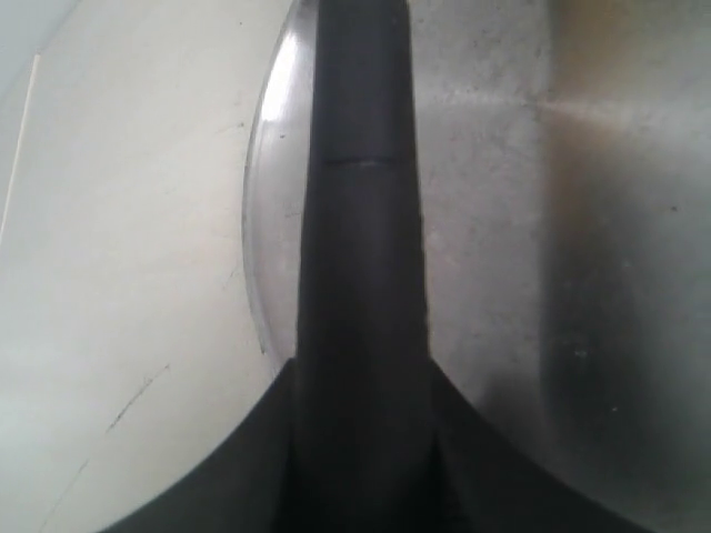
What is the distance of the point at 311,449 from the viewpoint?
0.078 meters

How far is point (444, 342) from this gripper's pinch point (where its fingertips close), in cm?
2.6

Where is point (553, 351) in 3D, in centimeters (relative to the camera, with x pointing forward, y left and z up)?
(11.3, -4.1, -2.2)

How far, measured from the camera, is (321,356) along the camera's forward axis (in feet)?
0.259

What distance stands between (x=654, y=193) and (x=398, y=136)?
0.053m

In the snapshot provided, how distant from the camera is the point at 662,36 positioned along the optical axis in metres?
0.111

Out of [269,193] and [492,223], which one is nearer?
[492,223]

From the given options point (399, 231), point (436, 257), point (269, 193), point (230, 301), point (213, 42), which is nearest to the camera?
point (399, 231)

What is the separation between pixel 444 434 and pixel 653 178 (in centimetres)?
6.5

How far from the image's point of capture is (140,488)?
0.238m

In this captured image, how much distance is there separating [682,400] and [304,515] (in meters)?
0.067

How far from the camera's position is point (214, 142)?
250mm

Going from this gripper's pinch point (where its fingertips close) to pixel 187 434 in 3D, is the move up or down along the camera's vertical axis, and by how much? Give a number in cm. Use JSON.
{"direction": "down", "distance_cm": 4.2}

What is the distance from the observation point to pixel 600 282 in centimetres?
10.9

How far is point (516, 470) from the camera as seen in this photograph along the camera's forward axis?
0.240 feet

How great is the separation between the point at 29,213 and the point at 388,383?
19.48 inches

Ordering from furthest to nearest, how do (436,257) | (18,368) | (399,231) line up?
(18,368)
(436,257)
(399,231)

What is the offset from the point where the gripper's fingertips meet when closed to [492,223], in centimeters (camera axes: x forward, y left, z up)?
(1.0, -3.2, 3.9)

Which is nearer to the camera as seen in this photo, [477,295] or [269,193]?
[477,295]

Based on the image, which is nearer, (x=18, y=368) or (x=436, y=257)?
(x=436, y=257)

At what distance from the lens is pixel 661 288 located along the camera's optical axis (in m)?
0.100

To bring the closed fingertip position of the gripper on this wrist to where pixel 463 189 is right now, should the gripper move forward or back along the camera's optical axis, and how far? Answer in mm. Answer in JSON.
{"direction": "forward", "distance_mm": 19}

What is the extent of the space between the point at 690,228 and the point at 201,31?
255 mm

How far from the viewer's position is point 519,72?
13.4 cm

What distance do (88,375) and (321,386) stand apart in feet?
0.907

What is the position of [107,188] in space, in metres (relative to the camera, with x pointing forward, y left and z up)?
(0.347, 0.155, 0.036)

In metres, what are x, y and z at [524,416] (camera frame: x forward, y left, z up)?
(0.114, -0.035, -0.035)
